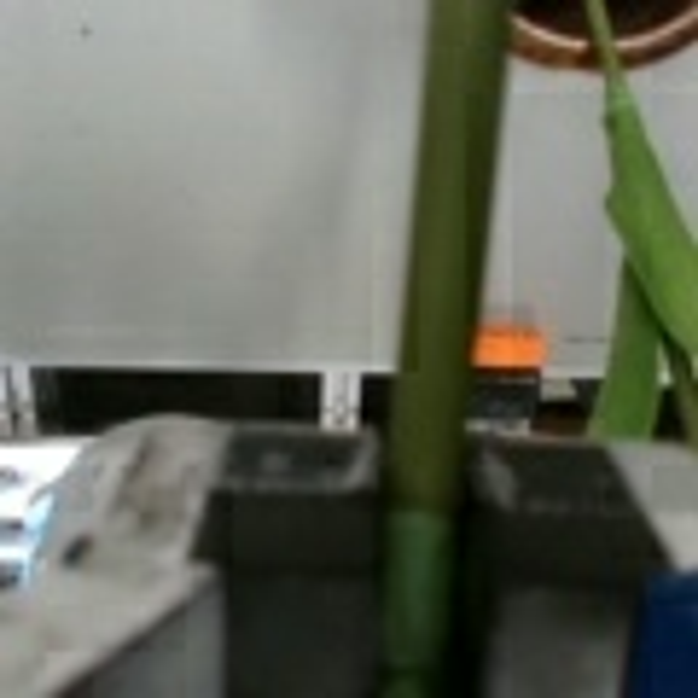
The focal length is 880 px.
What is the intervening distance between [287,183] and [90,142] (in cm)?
8.1

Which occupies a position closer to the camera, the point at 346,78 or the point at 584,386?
the point at 346,78

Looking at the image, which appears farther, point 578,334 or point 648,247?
point 578,334

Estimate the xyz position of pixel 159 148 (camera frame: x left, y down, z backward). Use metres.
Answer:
(0.090, -0.094, -0.366)

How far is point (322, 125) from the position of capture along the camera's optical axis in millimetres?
365

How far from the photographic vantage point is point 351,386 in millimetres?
564

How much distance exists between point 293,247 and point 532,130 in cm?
11.4

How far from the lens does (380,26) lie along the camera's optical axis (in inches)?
13.77

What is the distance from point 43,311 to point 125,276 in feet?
0.132

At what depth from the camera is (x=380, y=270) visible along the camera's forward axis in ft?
1.294

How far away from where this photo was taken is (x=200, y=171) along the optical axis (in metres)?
0.371

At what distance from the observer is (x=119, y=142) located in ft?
1.195

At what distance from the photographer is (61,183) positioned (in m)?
0.370

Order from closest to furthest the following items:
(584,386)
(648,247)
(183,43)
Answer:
(648,247) → (183,43) → (584,386)

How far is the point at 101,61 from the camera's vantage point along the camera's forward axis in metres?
0.350

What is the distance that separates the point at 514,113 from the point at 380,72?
6.1cm

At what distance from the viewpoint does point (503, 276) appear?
401mm

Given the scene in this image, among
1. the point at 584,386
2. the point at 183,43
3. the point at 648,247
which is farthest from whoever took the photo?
the point at 584,386

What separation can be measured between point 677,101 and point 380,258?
0.460 feet

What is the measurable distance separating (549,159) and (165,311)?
0.599 feet

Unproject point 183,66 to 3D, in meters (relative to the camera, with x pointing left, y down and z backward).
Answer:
(0.077, -0.123, -0.353)

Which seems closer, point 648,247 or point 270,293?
point 648,247

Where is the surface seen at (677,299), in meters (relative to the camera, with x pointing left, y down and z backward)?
(-0.060, -0.016, -0.178)
